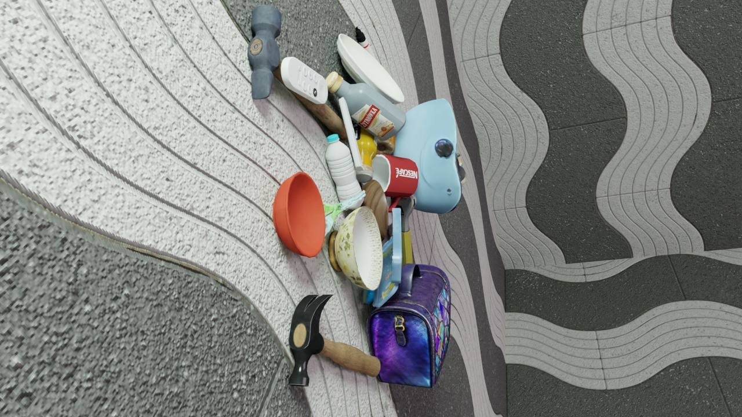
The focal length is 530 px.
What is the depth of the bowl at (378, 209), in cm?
99.7
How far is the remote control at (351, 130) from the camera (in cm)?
93.0
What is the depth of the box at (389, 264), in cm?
101.3
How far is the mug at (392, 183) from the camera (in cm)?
109.2
